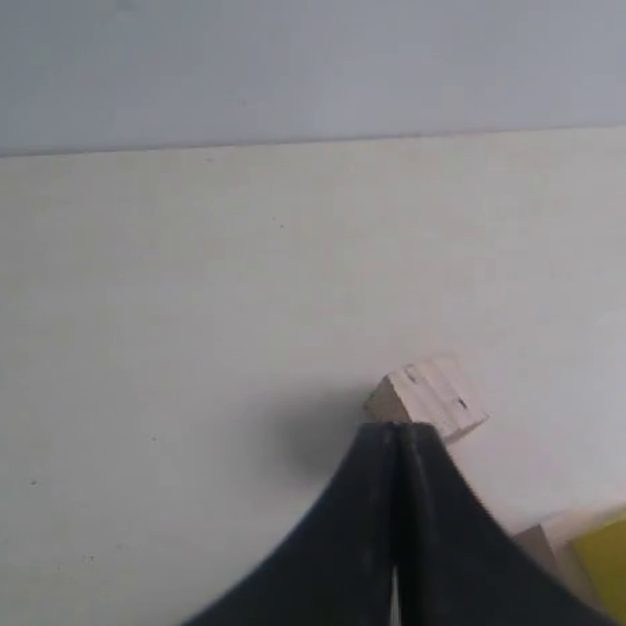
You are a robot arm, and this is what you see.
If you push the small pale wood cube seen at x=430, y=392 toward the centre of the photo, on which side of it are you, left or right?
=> Right.
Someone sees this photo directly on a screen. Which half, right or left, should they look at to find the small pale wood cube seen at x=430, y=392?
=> Right.
